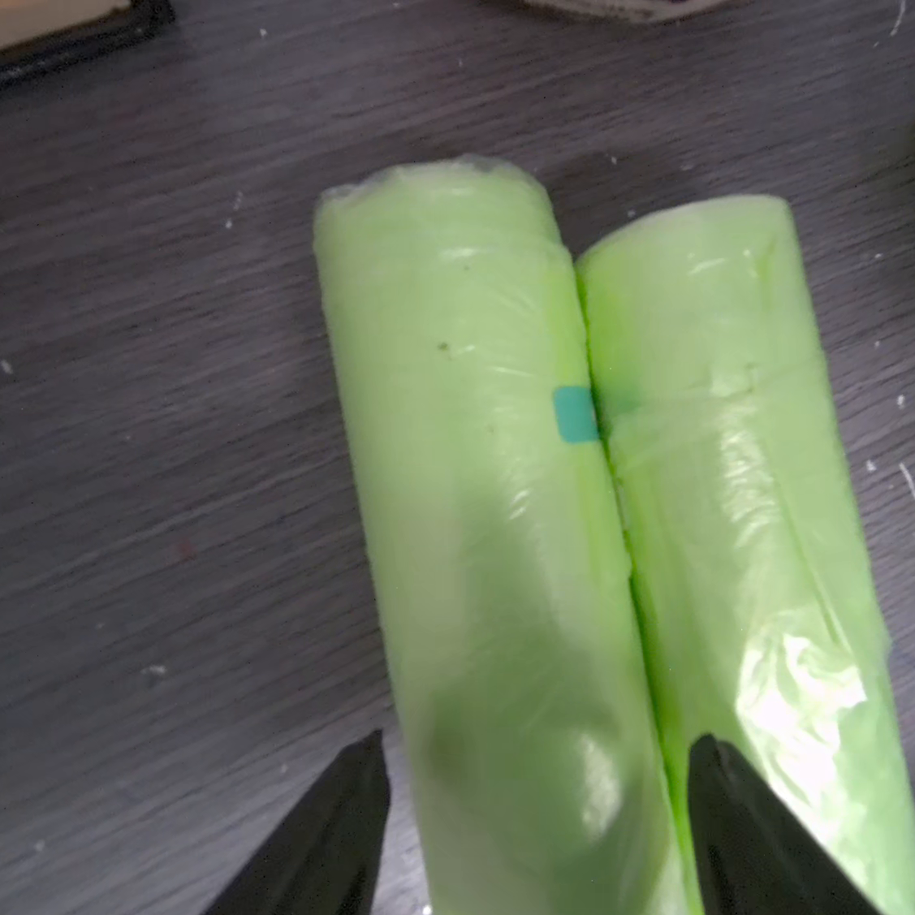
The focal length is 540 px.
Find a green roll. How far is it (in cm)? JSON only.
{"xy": [765, 631], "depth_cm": 9.5}
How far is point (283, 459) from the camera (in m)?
0.127
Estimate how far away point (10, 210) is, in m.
0.118
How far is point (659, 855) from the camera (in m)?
0.091
